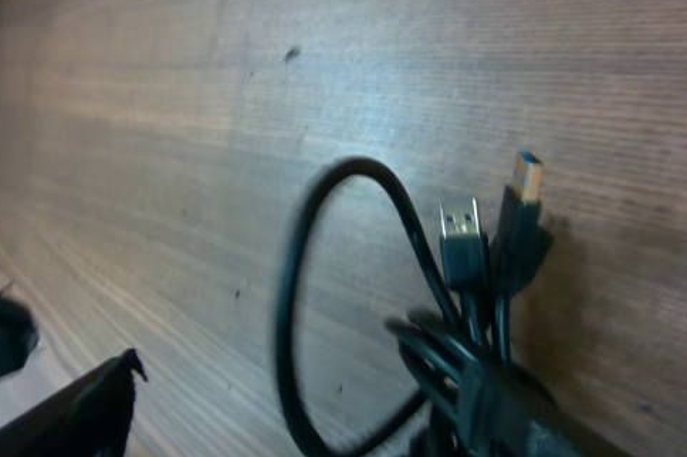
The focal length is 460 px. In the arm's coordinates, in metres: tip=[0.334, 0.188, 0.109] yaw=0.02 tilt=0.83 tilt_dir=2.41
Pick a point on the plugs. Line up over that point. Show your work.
Plugs: pixel (464, 243)
Spot straight below the gripper: (429, 342)
Error right in the image ≈ 0.008 m
Error up in the image ≈ 0.031 m
Image right, in the arm's axes = (cos(yaw), sin(yaw)) = (cos(0.02), sin(0.02)) = (1.000, 0.020)
Image up, in the arm's axes = (-sin(yaw), cos(yaw)) = (-0.020, 1.000)
Move = error right × image right + error up × image up = 0.008 × (1.000, 0.020) + 0.031 × (-0.020, 1.000) = (0.007, 0.031) m
Target = tip + move = (0.334, 0.188) + (0.007, 0.031) = (0.341, 0.219) m
Length of the move = √(0.007² + 0.031²) = 0.032 m
Lined up already (within 0.02 m)? 0.032 ≥ 0.02, so no
